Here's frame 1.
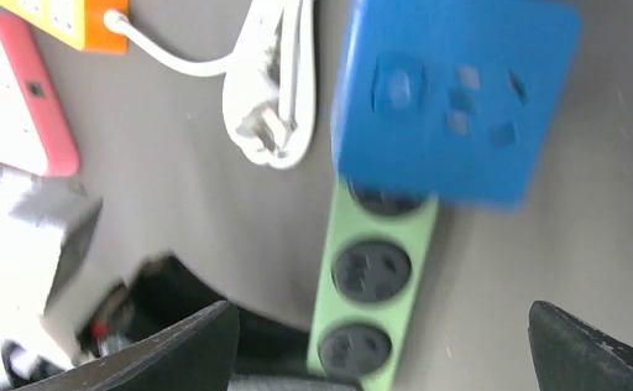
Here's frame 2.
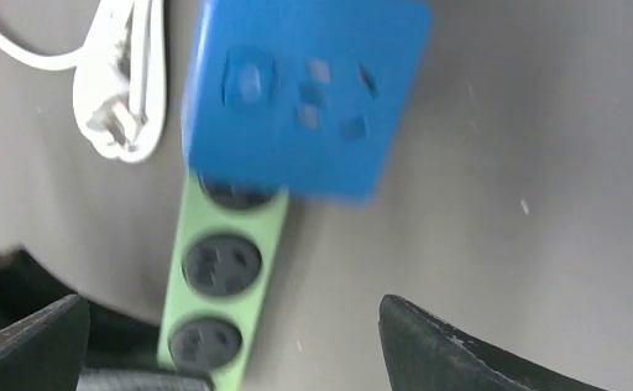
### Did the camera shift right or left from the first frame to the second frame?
Right.

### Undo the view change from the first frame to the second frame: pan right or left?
Left.

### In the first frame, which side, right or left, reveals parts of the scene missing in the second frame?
Left.

